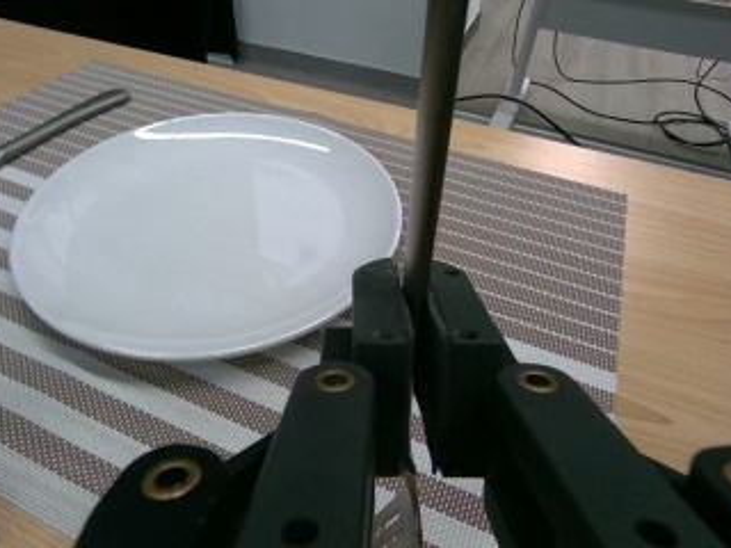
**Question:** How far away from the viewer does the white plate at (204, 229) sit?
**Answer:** It's about 10.8in away.

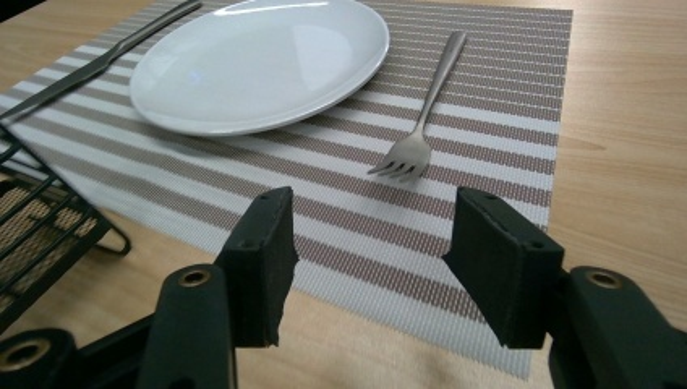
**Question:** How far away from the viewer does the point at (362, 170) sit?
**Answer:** It's about 7.9in away.

